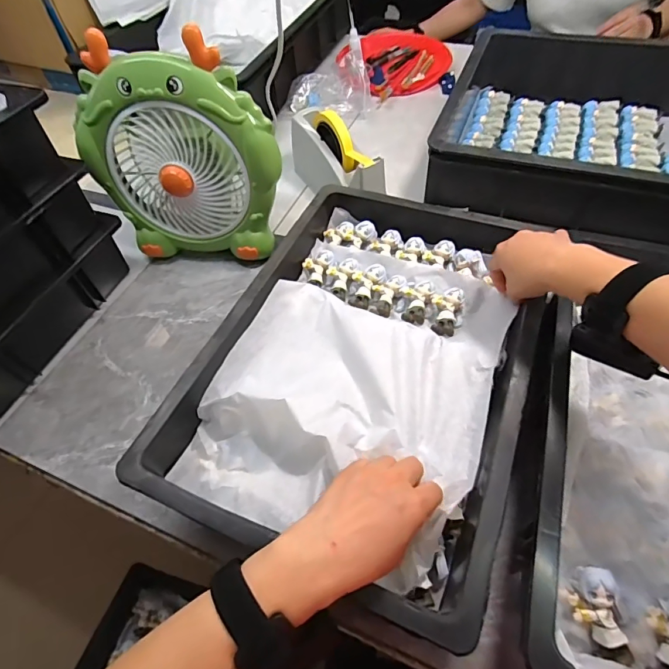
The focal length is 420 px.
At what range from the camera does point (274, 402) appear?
0.399 meters

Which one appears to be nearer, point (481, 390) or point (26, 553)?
point (481, 390)

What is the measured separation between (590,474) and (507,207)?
0.381m

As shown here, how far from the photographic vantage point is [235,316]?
44.8cm

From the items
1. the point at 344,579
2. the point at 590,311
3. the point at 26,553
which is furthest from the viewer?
the point at 26,553

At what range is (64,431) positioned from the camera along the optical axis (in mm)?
491

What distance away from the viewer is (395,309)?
1.693 ft

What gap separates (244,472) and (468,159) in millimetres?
485

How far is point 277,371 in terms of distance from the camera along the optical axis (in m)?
0.451

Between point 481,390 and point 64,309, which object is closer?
point 481,390

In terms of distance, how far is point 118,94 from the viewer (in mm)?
466

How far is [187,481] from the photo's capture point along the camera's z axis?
41.6cm

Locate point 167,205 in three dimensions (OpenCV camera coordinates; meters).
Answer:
(-0.232, -0.179, 0.584)

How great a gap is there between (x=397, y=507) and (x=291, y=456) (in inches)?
5.39

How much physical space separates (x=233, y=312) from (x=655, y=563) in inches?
17.53

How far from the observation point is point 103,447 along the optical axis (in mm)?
474

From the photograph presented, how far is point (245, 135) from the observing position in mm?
487

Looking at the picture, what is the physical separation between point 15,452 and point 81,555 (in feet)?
5.084

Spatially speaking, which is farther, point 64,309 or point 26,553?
point 26,553

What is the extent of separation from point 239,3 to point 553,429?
3.621 feet

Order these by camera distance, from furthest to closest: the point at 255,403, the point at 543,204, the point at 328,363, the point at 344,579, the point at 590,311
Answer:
the point at 543,204 → the point at 328,363 → the point at 255,403 → the point at 590,311 → the point at 344,579

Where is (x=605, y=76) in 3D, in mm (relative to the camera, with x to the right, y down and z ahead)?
(499, -476, 777)

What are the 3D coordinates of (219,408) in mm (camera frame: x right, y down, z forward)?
(-115, 74, 423)
